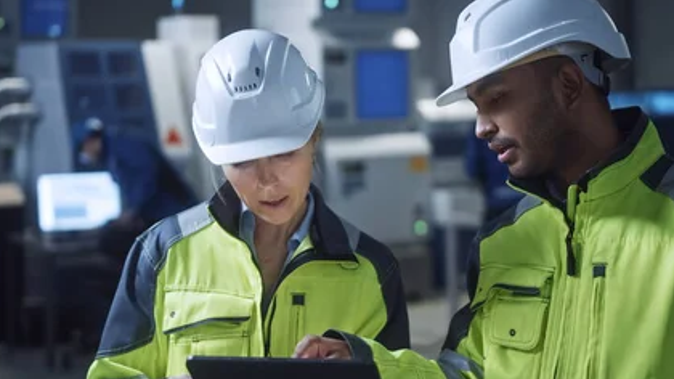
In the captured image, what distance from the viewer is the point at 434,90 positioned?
1194 cm

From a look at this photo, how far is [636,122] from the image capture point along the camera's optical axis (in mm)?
1876

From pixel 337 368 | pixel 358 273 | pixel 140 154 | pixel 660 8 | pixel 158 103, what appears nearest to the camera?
pixel 337 368

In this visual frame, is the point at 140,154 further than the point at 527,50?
Yes

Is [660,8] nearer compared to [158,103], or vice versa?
[158,103]

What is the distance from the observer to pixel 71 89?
9159mm

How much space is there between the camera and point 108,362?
198 centimetres

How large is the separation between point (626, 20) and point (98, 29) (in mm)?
6944

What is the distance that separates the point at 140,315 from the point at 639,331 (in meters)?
0.76

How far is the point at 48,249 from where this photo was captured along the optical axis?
7214 millimetres

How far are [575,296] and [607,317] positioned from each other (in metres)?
0.06

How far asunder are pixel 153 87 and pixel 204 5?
24.1 ft

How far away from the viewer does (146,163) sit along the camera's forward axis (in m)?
7.78

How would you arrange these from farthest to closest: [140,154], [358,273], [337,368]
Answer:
[140,154] > [358,273] > [337,368]

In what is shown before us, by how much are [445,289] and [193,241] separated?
294 inches

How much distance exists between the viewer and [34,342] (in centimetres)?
794

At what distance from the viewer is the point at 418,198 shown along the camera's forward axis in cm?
872

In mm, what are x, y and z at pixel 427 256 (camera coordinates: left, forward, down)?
(-627, 8893, 460)

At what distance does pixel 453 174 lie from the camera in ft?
36.1

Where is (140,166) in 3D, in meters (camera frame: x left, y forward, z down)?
(1.18, 7.77, -0.14)

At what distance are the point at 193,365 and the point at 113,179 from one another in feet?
19.6

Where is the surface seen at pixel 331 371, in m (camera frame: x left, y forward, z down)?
(0.01, 1.69, 0.24)
